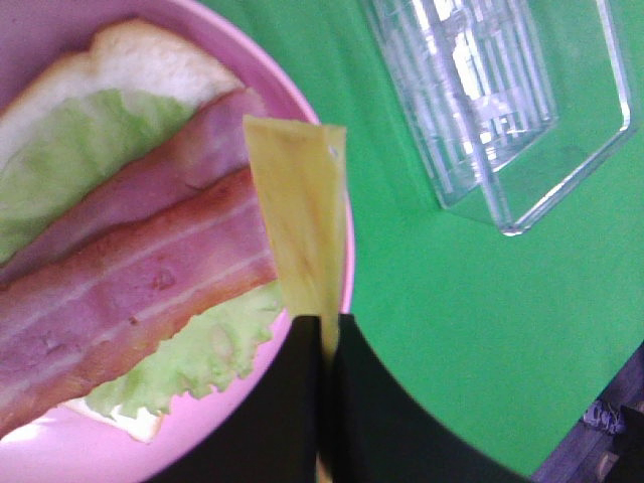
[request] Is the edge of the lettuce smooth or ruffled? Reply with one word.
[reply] Ruffled
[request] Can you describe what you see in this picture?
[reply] A pink dish holds bread, lettuce and strips of bacon, next to a clear plastic container on a green surface, with a dark gripper and a yellowish strip in front.
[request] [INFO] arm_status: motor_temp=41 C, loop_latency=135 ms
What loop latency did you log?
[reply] The logged loop latency was 135 ms.
[request] For point [396, 121] and point [65, 282], whose distance to the camera is larger?
[reply] Point [396, 121].
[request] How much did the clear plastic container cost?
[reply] Can't tell from the photo.
[request] At what distance from the camera does the bacon located at [130, 281] appear? Give it in centimetres.
[reply] 16.6 centimeters.
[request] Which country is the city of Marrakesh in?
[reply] Morocco
